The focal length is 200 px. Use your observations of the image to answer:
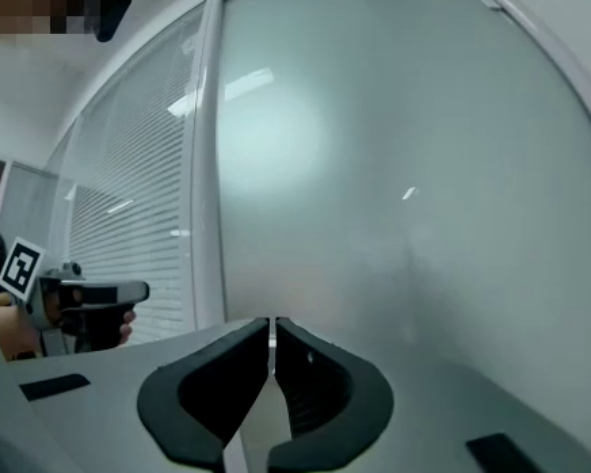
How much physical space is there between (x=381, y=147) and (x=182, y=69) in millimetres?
636

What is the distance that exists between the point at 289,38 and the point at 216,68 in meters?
0.22

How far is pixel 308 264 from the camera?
1.066 feet

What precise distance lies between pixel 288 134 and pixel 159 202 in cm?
33.0

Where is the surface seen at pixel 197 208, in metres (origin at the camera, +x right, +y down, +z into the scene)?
(-0.184, -0.053, 0.354)

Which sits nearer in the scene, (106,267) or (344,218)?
(344,218)

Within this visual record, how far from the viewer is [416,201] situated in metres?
0.29

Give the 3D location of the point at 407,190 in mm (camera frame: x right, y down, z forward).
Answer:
(172, -67, 296)

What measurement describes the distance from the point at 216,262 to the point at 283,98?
0.36 metres

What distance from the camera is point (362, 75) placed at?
0.33m

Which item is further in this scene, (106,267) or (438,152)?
(106,267)

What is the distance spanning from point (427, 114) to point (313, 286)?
347mm

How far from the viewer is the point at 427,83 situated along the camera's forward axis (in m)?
0.30

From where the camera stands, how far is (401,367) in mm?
264

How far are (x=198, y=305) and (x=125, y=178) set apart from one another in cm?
47.9

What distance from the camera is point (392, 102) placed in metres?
0.31

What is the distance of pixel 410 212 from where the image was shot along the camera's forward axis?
29.1 cm

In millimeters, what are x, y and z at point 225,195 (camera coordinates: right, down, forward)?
(-139, -81, 387)

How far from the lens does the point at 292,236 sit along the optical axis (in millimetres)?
339

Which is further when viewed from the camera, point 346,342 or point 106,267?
point 106,267

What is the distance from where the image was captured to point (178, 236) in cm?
37.2
